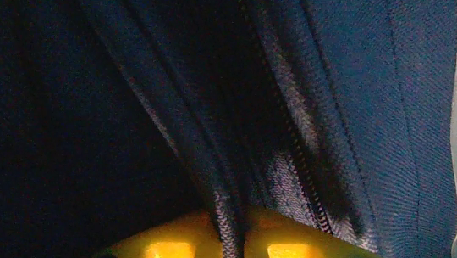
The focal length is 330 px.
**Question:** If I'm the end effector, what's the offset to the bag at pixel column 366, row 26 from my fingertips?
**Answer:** right: 32 millimeters, up: 52 millimeters, forward: 14 millimeters

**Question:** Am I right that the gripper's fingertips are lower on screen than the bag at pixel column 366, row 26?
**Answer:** yes

